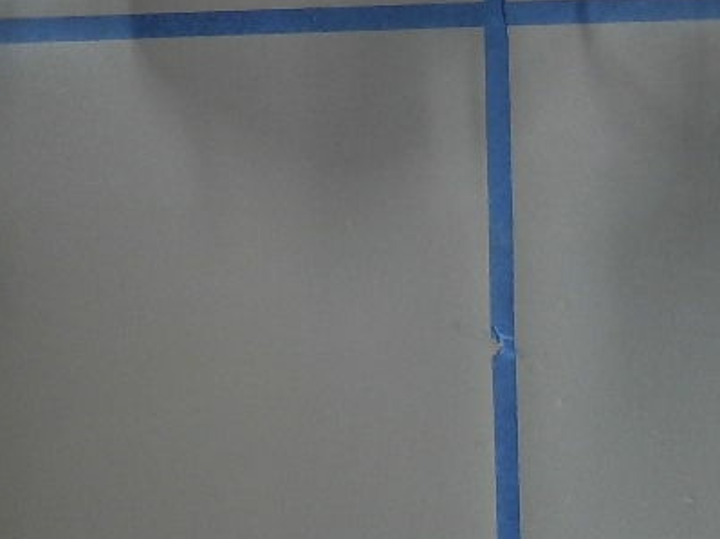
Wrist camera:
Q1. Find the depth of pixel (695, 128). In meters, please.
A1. 0.349 m

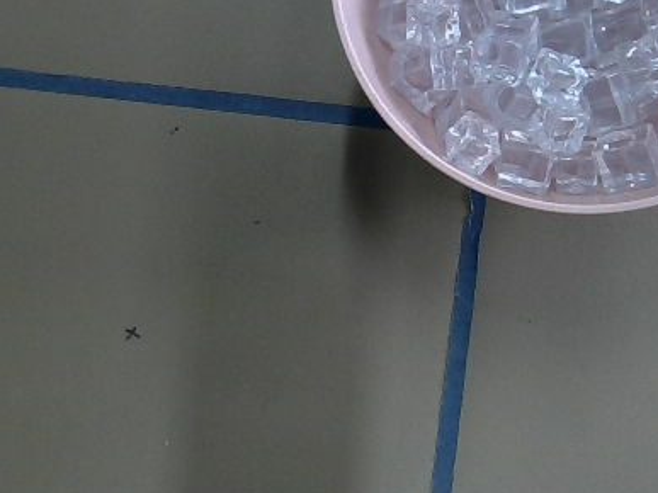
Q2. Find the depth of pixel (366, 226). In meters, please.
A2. 0.406 m

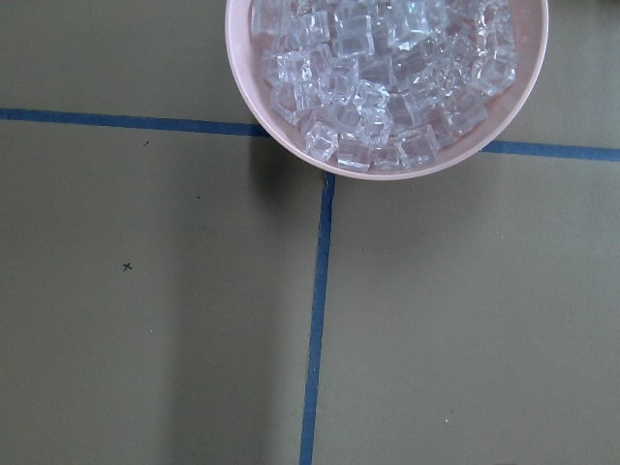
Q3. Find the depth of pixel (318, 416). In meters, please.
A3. 0.377 m

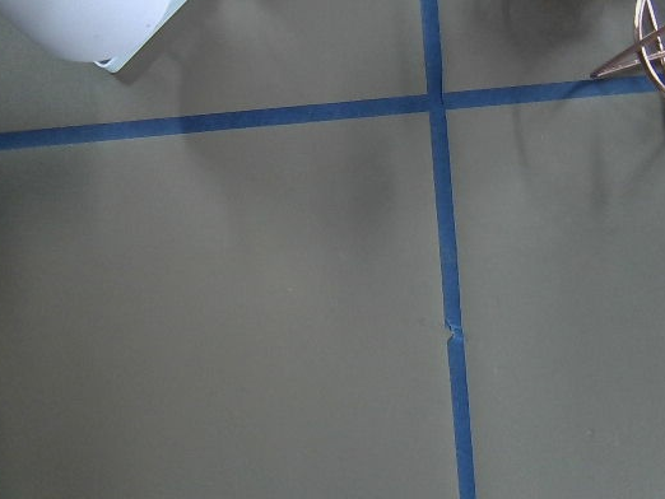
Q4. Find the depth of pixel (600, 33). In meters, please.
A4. 0.335 m

